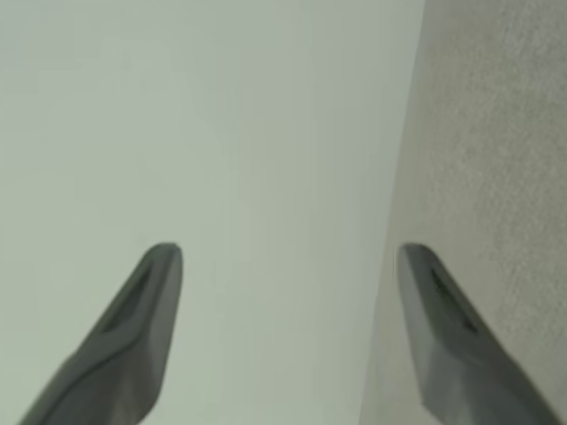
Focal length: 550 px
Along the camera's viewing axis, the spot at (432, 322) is 3.3 inches out.
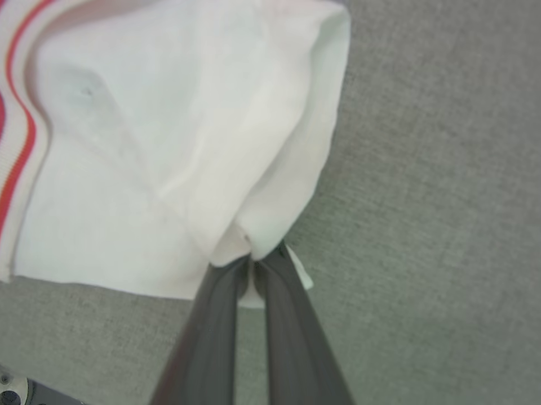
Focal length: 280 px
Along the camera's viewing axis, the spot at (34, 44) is 3.5 inches out.
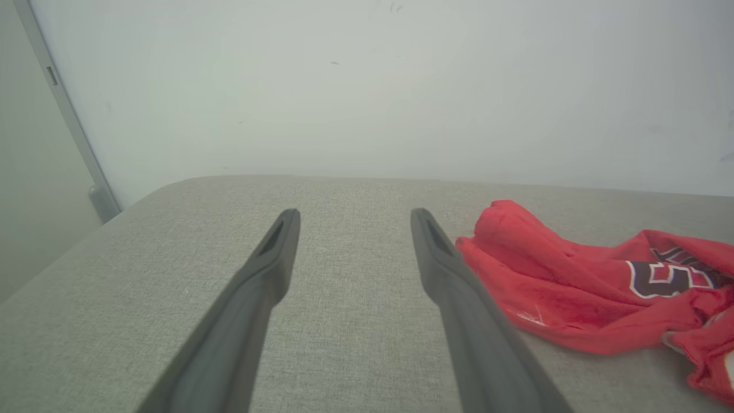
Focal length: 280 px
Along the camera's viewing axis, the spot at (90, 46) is 21.1 inches out.
